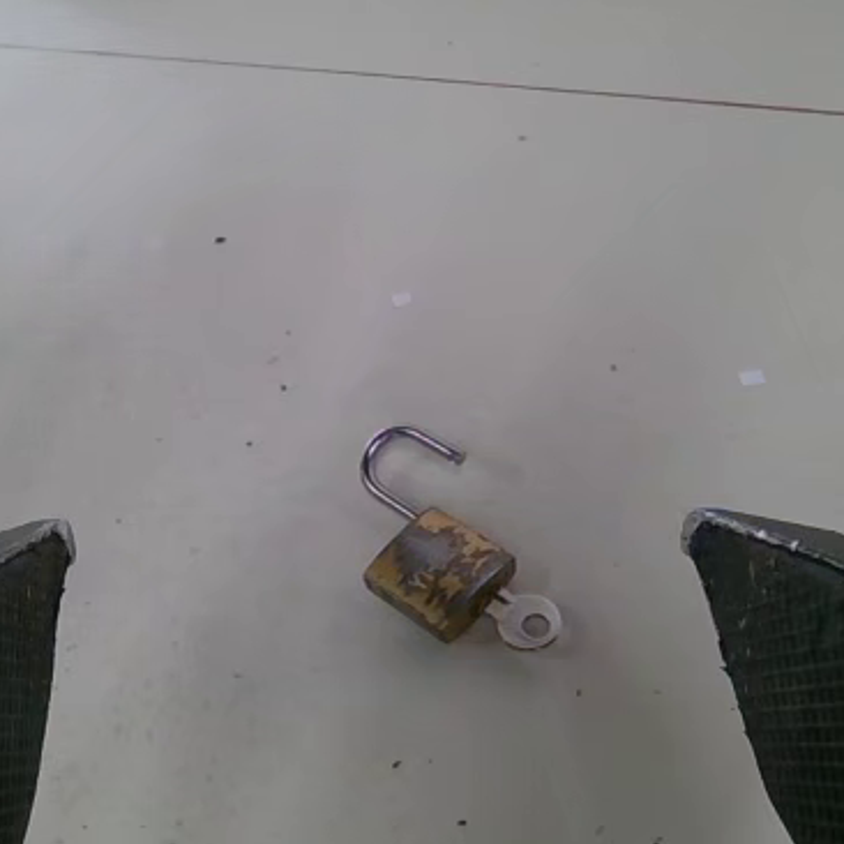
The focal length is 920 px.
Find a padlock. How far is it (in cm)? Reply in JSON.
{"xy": [439, 573], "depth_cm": 18.3}
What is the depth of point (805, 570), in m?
0.080
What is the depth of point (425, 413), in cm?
21.5
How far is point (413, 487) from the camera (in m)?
0.204
